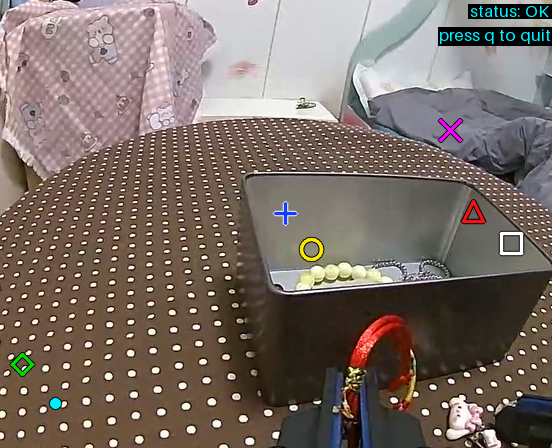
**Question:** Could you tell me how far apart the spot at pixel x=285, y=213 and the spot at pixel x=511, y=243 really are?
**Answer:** About 127 millimeters

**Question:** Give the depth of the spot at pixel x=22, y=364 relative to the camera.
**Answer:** About 169 millimeters

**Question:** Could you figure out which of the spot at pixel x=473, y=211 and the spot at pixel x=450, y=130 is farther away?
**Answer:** The spot at pixel x=450, y=130

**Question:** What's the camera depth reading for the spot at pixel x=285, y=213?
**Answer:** About 222 millimeters

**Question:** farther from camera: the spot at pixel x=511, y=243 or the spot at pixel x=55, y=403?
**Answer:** The spot at pixel x=511, y=243

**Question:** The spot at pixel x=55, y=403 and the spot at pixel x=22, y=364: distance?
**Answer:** About 34 millimeters

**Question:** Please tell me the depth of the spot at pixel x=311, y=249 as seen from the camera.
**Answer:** About 240 millimeters

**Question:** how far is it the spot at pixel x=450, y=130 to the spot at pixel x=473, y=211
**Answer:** About 1233 millimeters

